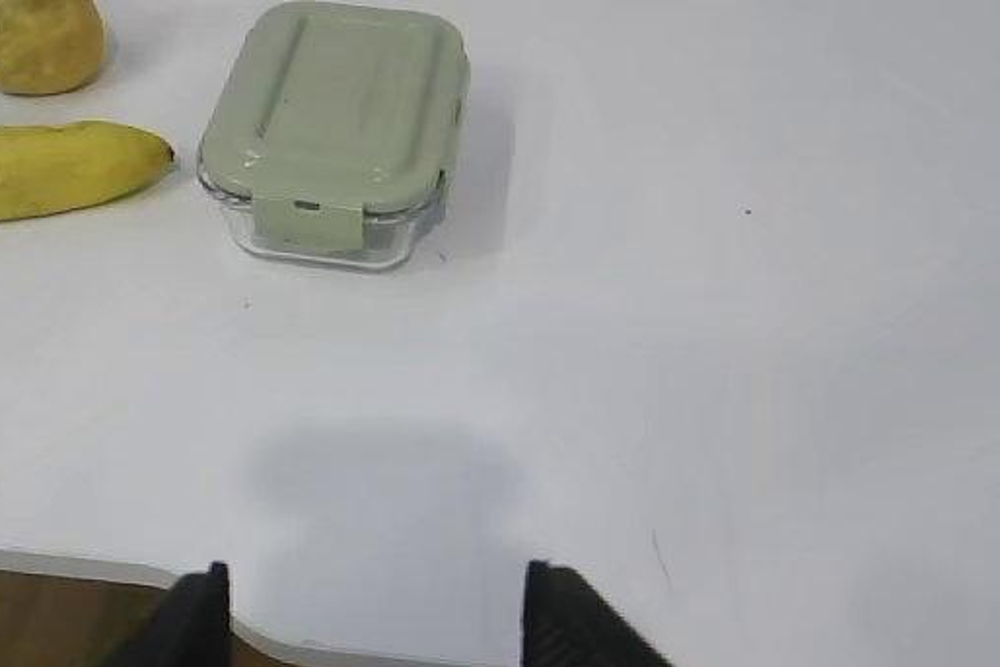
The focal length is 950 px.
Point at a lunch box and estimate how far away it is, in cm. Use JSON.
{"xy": [337, 129], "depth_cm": 38.9}
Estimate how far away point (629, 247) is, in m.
0.445
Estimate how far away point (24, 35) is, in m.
0.470
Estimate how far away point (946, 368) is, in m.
0.404
